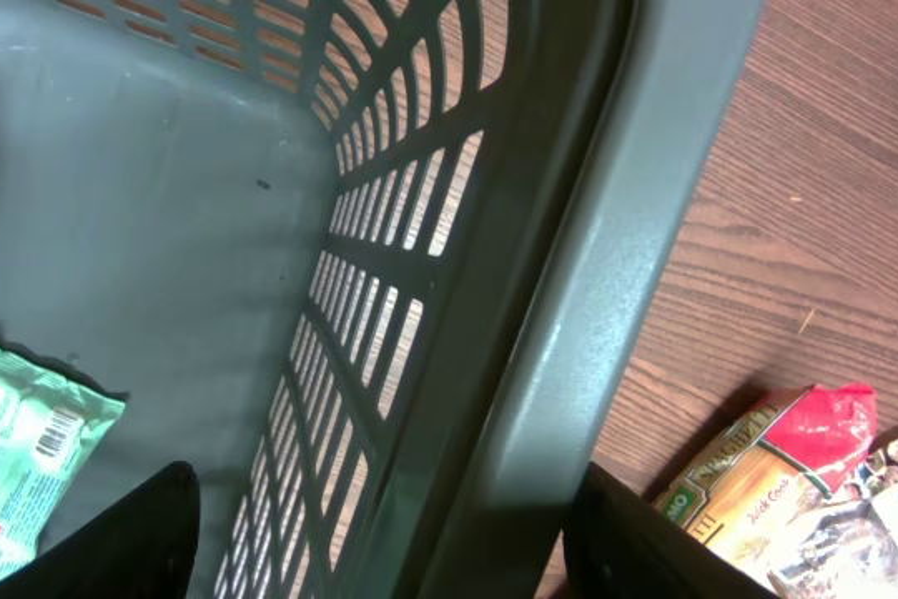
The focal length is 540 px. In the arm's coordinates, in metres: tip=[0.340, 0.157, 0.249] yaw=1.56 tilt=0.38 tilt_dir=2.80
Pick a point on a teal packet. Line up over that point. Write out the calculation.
Teal packet: pixel (27, 421)
Spot straight below the gripper: (369, 491)
Gap right in the image ≈ -0.158 m
Gap up in the image ≈ -0.052 m (measured in the arm's xy plane; from this camera angle, the point appears above the landing spot)
Image right, in the arm's axes = (cos(yaw), sin(yaw)) = (cos(1.56), sin(1.56)) = (0.011, 1.000)
Image up, in the arm's axes = (-sin(yaw), cos(yaw)) = (-1.000, 0.011)
Move = gap right × image right + gap up × image up = -0.158 × (0.011, 1.000) + (-0.052) × (-1.000, 0.011) = (0.050, -0.159) m
Target = tip + move = (0.340, 0.157) + (0.050, -0.159) = (0.390, -0.002) m
Distance to move = √(0.050² + (-0.159)²) = 0.167 m
Lined up before moving (within 0.02 m)? 0.167 ≥ 0.02, so no
